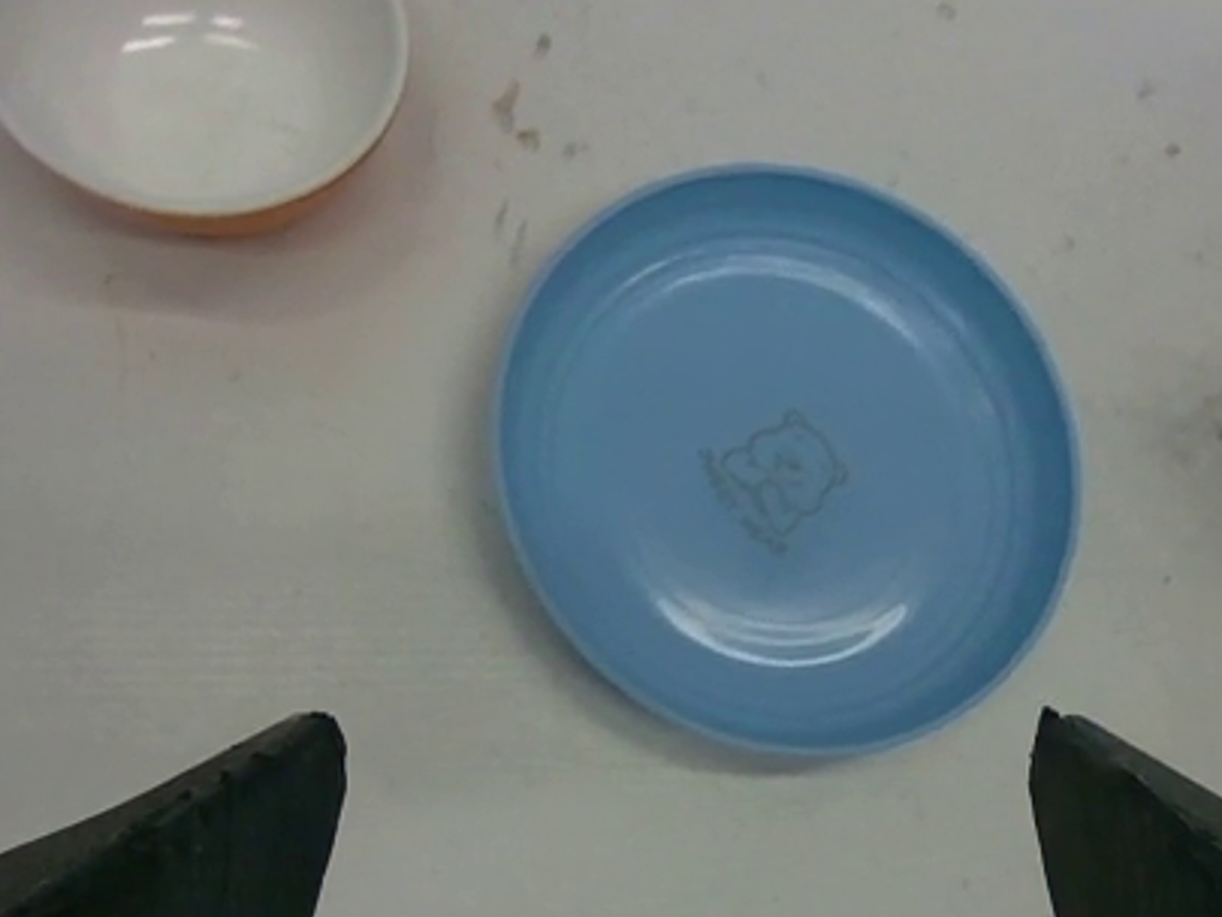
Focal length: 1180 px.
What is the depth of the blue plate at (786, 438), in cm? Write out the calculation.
Real size ≈ 19.3 cm
Edge pixels: (786, 170), (786, 749)
Apparent size = 749 - 170 = 579 px
Distance = focal length * real size / apparent size = 1180 * 19.3 / 579 = 39.3 cm
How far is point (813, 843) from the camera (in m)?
0.378
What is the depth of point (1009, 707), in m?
0.406
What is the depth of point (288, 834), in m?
0.132
